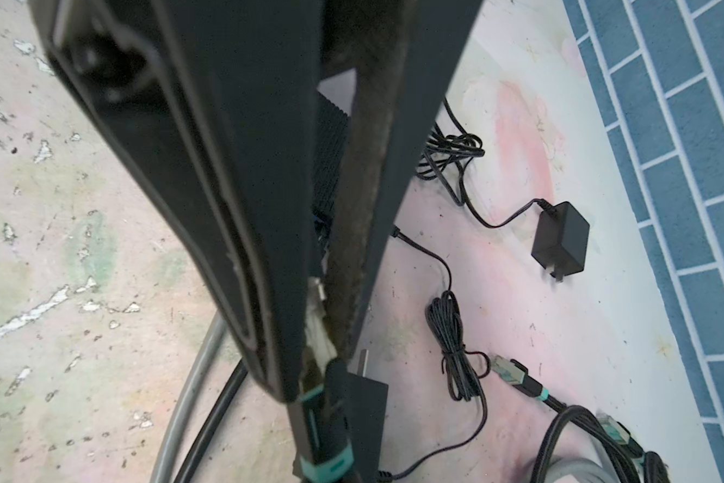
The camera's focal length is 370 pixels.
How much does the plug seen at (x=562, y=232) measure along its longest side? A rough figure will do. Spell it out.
six centimetres
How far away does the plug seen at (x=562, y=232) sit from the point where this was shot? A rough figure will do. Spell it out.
thirty centimetres
